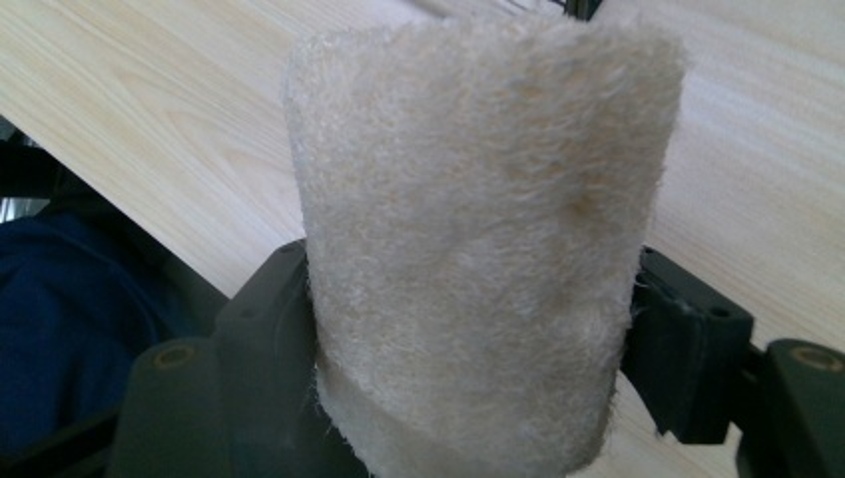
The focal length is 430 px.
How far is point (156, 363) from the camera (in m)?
0.063
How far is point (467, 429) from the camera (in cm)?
7.1
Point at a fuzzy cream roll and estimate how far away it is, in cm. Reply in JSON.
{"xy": [479, 239], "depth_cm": 5.8}
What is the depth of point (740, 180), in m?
0.159
